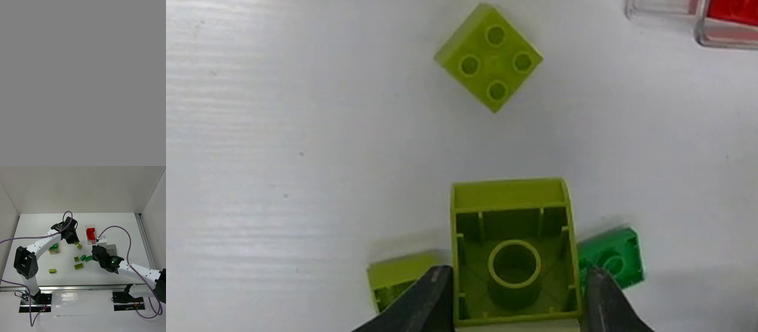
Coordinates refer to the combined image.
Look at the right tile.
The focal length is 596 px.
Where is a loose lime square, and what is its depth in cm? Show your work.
Position in the image: (491, 57)
Endpoints: (458, 28), (522, 83)
Size in the image = √((522 - 458)² + (83 - 28)²) = 84 px
Real size ≈ 3.4 cm
Distance from the camera = focal length × real size / size in the image = 596 × 3.4 / 84 = 24.1 cm
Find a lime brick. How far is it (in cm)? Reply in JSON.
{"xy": [514, 255], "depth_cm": 15.7}
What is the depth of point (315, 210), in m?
0.264
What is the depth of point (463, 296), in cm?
15.0
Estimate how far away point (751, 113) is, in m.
0.322
